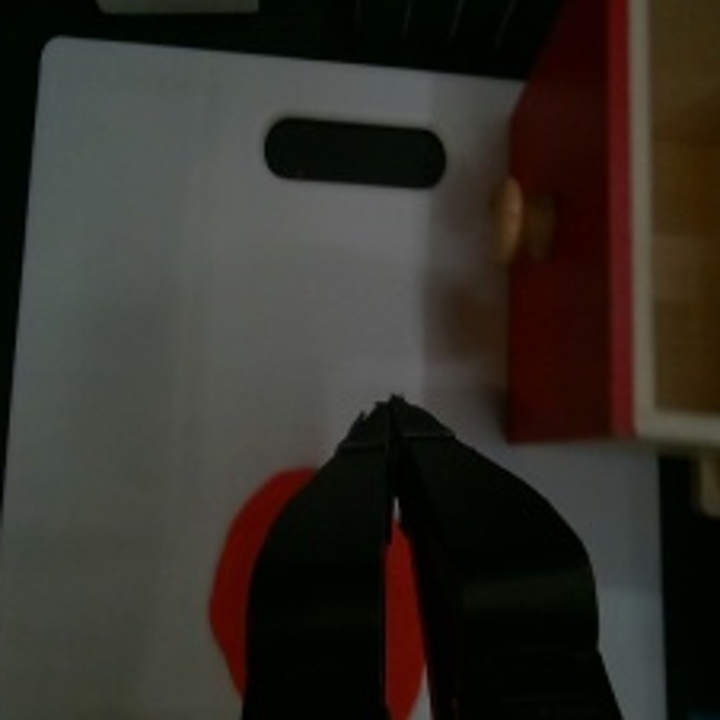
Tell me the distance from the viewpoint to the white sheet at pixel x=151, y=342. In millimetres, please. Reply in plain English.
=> The z-distance from the camera to the white sheet at pixel x=151, y=342 is 213mm.
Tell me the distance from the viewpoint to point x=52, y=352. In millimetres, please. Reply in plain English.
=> The z-distance from the camera to point x=52, y=352 is 210mm.
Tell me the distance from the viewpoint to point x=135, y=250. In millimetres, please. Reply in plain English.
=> The z-distance from the camera to point x=135, y=250 is 217mm.
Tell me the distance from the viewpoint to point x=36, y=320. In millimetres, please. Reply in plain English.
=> The z-distance from the camera to point x=36, y=320 is 211mm.
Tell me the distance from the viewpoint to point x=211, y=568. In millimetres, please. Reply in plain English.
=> The z-distance from the camera to point x=211, y=568 is 202mm.
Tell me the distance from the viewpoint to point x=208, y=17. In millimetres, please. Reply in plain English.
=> The z-distance from the camera to point x=208, y=17 is 238mm.
